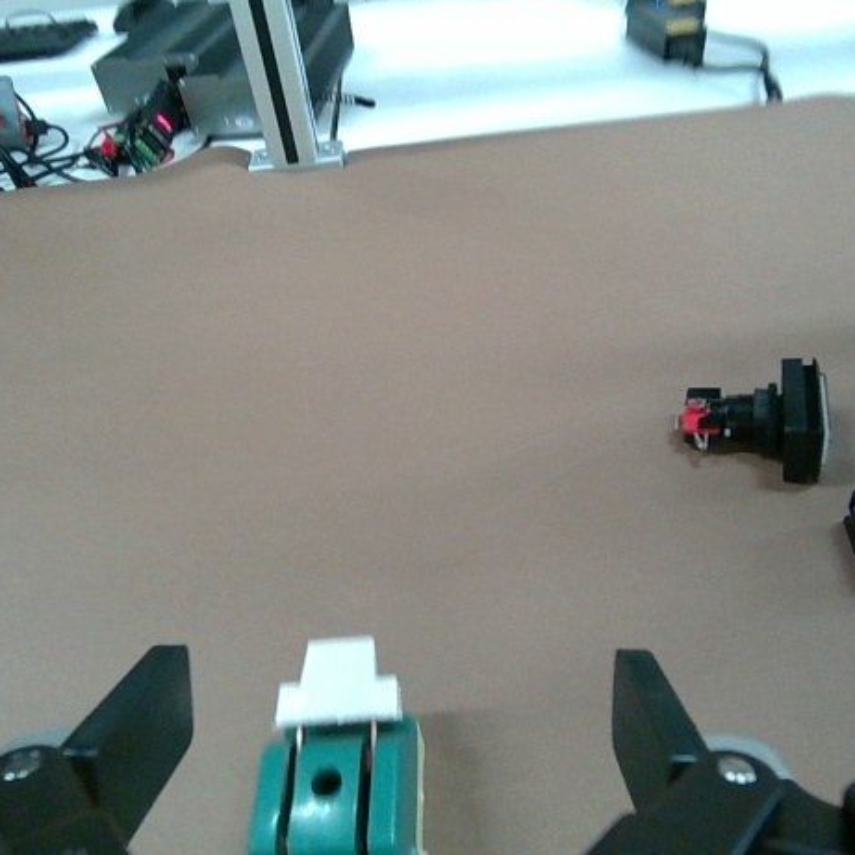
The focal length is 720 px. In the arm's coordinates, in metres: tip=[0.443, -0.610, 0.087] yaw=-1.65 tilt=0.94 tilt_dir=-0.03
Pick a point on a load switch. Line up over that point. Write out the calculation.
Load switch: pixel (332, 789)
Going straight down, the gripper lands at: (439, 840)
Offset right in the image ≈ -0.026 m
Offset up in the image ≈ 0.001 m
Image right, in the arm's axes = (cos(yaw), sin(yaw)) = (cos(-1.65), sin(-1.65)) = (-0.079, -0.997)
Image up, in the arm's axes = (-sin(yaw), cos(yaw)) = (0.997, -0.079)
Move = offset right × image right + offset up × image up = -0.026 × (-0.079, -0.997) + 0.001 × (0.997, -0.079) = (0.003, 0.026) m
New position = tip + move = (0.443, -0.610) + (0.003, 0.026) = (0.446, -0.584) m
Length of the move = √(0.003² + 0.026²) = 0.026 m
Lined up before moving (within 0.02 m)? 0.026 ≥ 0.02, so no
